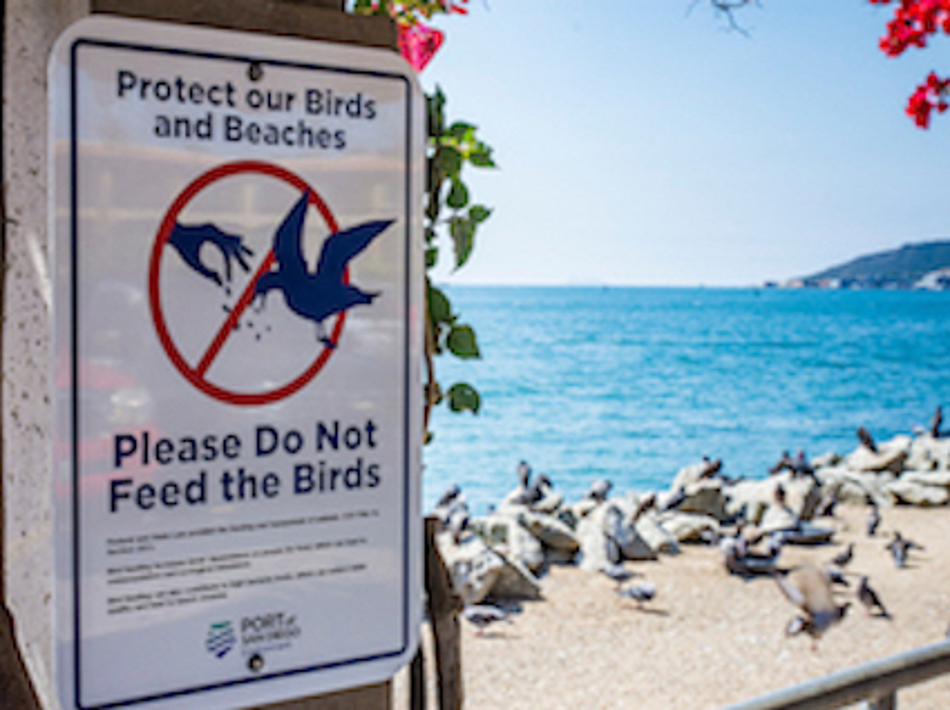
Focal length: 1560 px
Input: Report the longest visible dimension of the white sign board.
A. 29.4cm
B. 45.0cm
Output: B. 45.0cm
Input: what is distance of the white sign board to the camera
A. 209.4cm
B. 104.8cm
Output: B. 104.8cm
